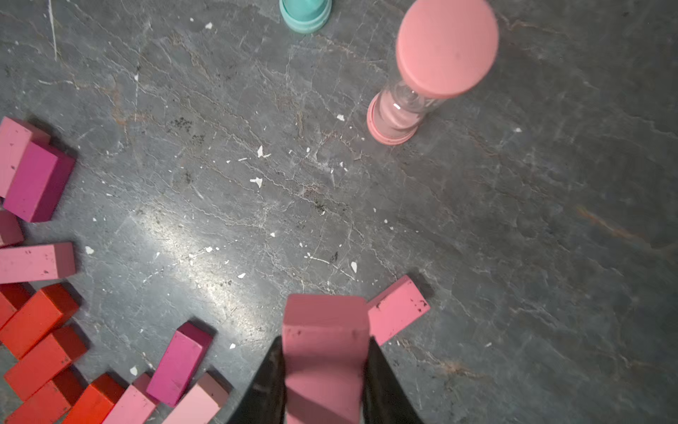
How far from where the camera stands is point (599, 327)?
0.663 feet

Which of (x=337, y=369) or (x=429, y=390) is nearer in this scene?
(x=337, y=369)

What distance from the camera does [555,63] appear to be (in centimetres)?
19.8

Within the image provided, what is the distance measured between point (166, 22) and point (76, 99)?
106 mm

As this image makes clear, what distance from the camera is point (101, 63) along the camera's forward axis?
0.699 ft

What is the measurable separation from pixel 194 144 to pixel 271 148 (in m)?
0.070

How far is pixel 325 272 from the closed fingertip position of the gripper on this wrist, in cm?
11.4

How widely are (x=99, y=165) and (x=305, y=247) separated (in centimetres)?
20.2

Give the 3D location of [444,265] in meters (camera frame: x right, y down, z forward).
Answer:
(0.102, 0.043, 0.206)

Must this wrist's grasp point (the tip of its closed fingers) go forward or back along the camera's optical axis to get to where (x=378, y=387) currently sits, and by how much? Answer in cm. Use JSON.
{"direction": "back", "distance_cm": 2.7}

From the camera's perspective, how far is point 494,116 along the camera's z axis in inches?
7.91

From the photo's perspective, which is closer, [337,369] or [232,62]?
[337,369]

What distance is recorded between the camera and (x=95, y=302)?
22.1cm

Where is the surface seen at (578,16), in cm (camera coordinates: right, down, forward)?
(20.9, -15.1, 19.6)

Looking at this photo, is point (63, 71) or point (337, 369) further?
point (63, 71)

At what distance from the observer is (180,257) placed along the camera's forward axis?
0.706ft

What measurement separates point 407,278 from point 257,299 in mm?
132

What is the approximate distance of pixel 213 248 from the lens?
8.41 inches

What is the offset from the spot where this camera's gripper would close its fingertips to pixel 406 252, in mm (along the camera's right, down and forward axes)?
(69, -19, 111)

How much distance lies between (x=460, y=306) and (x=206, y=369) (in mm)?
236

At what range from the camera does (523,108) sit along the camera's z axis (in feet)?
0.655

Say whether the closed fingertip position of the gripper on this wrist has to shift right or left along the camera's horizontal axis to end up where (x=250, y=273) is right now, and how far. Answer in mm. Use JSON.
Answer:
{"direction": "left", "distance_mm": 68}

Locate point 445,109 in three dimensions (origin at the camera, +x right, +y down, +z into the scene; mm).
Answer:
(101, -82, 202)

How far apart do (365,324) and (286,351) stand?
0.028m

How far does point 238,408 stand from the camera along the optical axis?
0.062m
